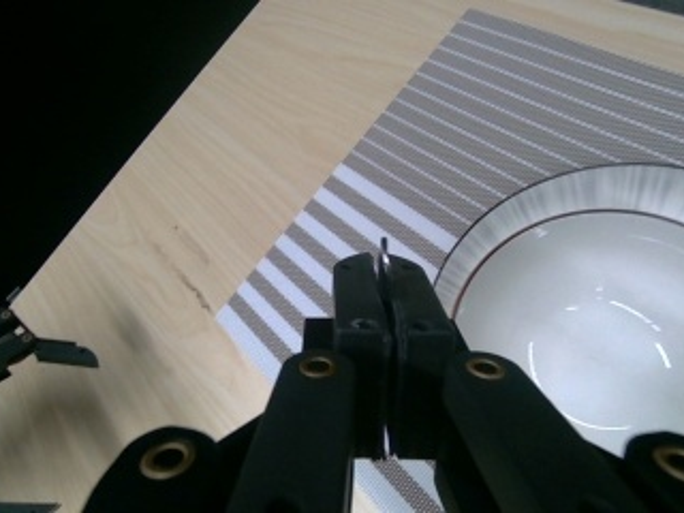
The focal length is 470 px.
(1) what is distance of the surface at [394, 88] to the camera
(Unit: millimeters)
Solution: 354 millimeters
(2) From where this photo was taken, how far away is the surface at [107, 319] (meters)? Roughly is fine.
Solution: 0.39 meters
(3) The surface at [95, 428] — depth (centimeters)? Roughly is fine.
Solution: 36 centimeters
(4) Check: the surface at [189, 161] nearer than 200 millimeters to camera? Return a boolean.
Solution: false
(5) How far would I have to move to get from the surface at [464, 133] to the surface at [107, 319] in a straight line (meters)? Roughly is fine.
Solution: 0.33 meters
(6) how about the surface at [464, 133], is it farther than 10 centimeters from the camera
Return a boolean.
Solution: true
